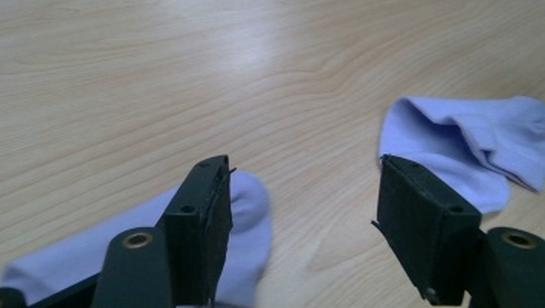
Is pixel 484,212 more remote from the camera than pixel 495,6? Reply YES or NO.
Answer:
NO
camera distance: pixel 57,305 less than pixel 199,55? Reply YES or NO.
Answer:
YES
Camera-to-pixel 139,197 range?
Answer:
About 17.9 centimetres
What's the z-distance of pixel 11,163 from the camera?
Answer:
About 18.3 centimetres
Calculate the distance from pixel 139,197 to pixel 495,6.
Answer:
About 40.4 centimetres
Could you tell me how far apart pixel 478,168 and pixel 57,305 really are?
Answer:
About 23.1 centimetres
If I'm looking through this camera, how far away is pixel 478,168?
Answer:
About 21.3 centimetres
